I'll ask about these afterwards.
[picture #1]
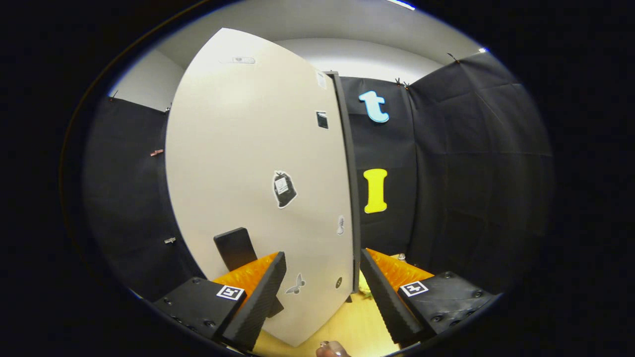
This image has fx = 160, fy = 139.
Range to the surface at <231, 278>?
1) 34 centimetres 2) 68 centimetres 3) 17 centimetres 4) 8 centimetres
4)
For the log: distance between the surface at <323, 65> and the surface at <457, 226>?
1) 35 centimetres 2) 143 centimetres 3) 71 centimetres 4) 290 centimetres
2)
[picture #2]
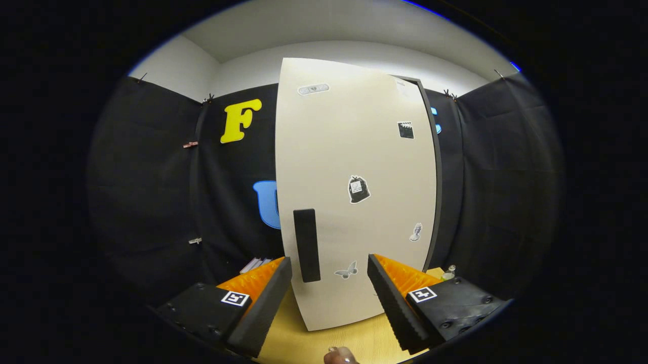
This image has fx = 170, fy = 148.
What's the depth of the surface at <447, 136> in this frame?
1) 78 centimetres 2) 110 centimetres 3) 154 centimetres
1)
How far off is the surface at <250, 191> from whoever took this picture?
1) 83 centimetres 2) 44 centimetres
1)
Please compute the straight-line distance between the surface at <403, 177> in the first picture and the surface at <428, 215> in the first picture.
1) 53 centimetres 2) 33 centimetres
2)
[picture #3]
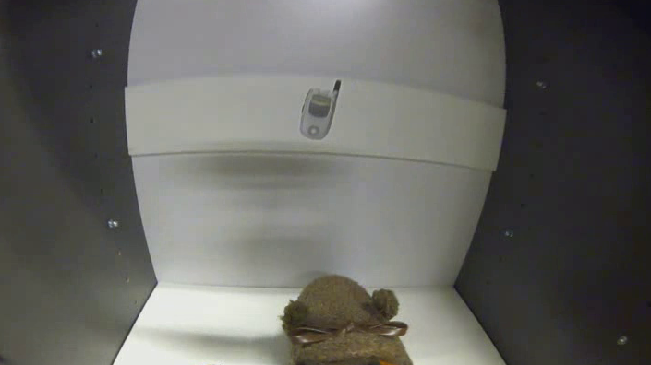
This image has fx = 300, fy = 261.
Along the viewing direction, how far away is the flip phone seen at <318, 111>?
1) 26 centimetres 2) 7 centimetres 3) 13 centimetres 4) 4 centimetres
1)
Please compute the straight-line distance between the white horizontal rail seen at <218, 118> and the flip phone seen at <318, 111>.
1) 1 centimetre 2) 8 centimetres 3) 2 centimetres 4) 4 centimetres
2)
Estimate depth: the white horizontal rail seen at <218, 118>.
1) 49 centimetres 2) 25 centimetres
2)
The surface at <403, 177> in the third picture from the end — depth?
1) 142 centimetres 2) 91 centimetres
2)
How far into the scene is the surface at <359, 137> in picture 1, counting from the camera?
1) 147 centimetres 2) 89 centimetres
2)
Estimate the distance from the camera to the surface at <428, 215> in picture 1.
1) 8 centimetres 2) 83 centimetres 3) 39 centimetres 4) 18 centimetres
2)
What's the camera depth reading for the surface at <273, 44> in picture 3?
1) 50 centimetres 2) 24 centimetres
2)
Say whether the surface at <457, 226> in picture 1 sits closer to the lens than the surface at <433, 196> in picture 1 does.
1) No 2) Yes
2)
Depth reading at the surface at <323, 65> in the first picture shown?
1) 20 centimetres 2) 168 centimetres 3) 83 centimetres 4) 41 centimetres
3)
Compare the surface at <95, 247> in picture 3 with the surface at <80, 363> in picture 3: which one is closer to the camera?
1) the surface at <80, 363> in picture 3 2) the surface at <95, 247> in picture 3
1)
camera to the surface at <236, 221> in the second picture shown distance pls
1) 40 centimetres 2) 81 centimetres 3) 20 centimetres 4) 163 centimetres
2)
